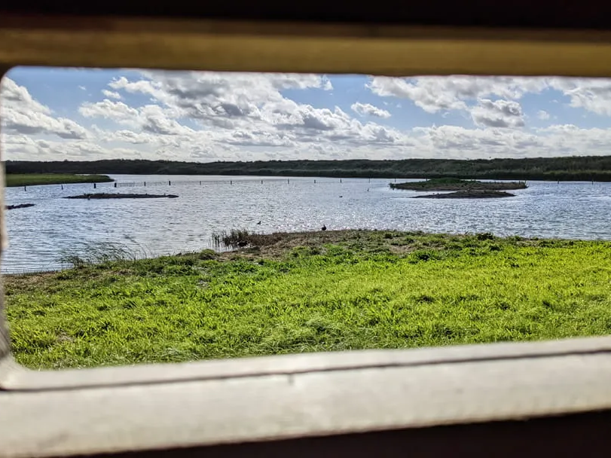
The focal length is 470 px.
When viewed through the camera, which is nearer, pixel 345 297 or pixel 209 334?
pixel 209 334

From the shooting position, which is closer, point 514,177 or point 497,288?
point 497,288

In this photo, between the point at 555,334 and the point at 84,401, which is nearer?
the point at 84,401

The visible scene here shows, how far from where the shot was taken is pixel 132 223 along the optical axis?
1587cm

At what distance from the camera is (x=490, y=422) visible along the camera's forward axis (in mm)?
715

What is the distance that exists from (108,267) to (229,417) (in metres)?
8.25

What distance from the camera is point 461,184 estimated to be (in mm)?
33550

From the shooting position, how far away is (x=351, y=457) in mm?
681

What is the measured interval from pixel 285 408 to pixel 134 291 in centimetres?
598

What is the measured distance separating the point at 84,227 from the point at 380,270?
11175mm

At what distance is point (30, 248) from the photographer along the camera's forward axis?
11331 millimetres

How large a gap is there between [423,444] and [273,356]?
326 millimetres

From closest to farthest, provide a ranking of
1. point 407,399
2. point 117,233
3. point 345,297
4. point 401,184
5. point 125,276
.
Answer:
point 407,399
point 345,297
point 125,276
point 117,233
point 401,184

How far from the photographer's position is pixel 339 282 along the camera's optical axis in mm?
6190

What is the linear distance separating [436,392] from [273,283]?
5.59 meters

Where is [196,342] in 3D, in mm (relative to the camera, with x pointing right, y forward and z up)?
(-943, 4094, -980)

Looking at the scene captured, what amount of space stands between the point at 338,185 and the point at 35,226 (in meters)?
32.8

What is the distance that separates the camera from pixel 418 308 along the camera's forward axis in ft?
15.7

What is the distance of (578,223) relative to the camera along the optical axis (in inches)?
565

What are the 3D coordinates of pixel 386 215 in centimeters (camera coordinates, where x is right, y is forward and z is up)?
(315, 1849, 51)

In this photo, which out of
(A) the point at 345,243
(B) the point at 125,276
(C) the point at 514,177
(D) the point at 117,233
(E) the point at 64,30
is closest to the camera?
(E) the point at 64,30

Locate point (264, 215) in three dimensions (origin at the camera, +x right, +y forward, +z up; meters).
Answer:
(-1.51, 17.62, 0.49)

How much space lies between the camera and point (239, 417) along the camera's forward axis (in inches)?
27.7
